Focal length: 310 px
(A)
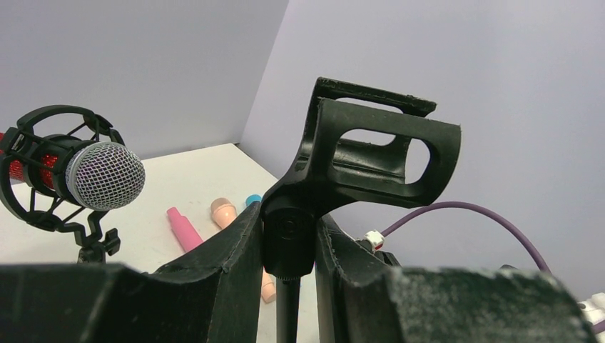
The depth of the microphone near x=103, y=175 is 21.6 cm.
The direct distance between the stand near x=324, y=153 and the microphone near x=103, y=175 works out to 19.0 cm.
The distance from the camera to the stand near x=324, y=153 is 9.5 cm.
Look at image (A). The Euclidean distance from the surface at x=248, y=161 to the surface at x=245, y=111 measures 15.3 cm.
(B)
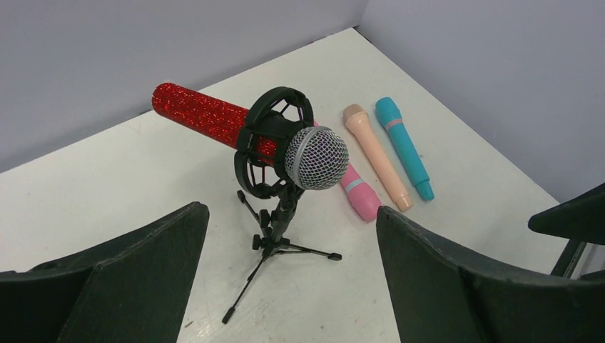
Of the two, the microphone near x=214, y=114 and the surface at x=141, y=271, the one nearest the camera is the surface at x=141, y=271.
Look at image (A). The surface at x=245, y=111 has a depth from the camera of 91.1 cm.
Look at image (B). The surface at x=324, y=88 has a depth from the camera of 69.3 cm.
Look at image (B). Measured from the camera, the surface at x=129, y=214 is 47.0 cm away.
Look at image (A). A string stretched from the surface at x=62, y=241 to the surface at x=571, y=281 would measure 90.9 cm.
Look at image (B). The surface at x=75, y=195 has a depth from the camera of 46.8 cm.
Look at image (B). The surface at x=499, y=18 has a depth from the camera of 62.0 cm.
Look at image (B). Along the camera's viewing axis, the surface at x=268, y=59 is 71.0 cm out.
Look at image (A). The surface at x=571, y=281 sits 59.2 cm from the camera.
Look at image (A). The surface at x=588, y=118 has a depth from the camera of 53.0 cm.
